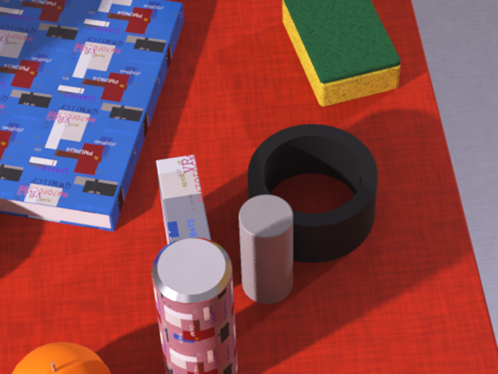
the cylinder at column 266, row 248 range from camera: 100.8cm
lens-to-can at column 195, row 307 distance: 91.7cm
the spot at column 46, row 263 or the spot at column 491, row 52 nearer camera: the spot at column 46, row 263
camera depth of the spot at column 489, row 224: 223.3cm
